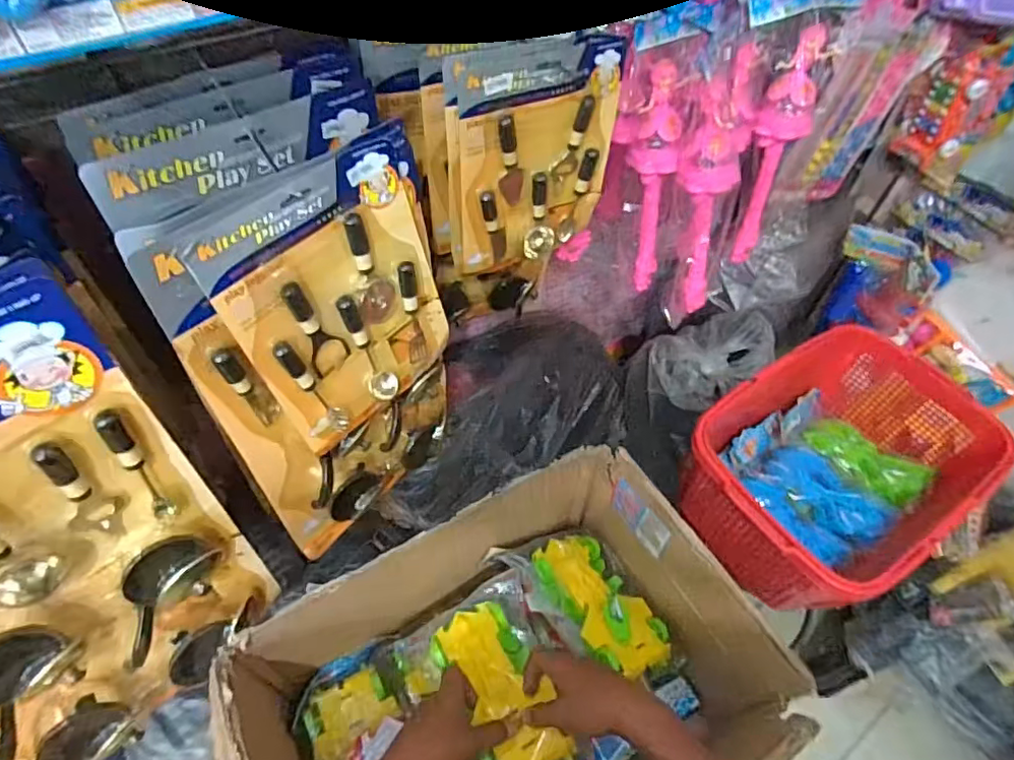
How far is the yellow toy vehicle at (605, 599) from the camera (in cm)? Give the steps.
Edges: (547, 541), (652, 669)
Real span: about 18.8 cm
Span in the image = sqrt((652 - 547)^2 + (669 - 541)^2) = 166 px
Focal length: about 580 px
Depth = focal length * real span / span in the image = 580 * 18.8 / 166 = 65.7 cm
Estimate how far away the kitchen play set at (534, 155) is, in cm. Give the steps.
Edges: (534, 40), (534, 263)
Real span: about 27.0 cm
Span in the image = 263 - 40 = 223 px
Depth = focal length * real span / span in the image = 580 * 27.0 / 223 = 70.2 cm
